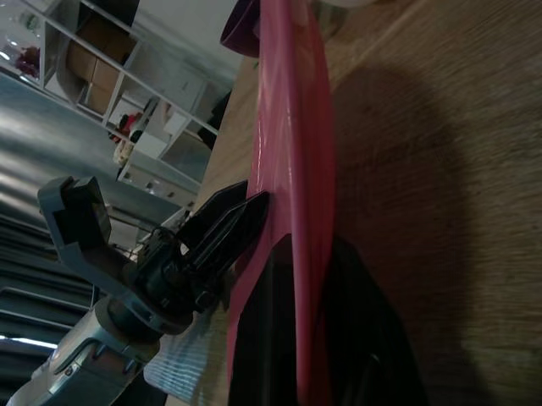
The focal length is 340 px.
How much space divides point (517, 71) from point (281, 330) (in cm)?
12.1

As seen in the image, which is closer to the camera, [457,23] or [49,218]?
[457,23]

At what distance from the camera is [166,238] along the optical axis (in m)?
0.236

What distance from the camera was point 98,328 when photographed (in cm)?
22.0

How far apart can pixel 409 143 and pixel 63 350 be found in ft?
0.827

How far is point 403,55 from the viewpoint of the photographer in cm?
17.8

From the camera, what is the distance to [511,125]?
11.3 cm

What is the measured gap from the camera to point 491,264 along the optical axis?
101 millimetres

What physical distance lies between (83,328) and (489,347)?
0.236 meters

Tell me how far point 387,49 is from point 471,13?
0.161 ft

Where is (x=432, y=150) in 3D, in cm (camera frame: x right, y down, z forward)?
(6.4, -1.9, 13.6)

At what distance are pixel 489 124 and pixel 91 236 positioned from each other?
22.4 cm

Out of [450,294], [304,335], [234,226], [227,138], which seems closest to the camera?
[304,335]

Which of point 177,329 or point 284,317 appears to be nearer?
point 284,317

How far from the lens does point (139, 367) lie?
0.236m

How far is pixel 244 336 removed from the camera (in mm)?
66

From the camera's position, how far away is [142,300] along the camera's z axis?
0.718 feet

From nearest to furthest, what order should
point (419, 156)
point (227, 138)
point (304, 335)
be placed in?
point (304, 335), point (419, 156), point (227, 138)

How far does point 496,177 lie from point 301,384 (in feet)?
0.301

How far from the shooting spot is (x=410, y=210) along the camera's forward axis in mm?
134

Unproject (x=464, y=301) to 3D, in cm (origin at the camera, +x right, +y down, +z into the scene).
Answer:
(5.8, 3.1, 10.2)

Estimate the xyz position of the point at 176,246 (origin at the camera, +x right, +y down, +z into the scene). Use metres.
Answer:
(-0.064, 0.033, 0.231)

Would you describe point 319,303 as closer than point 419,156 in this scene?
Yes
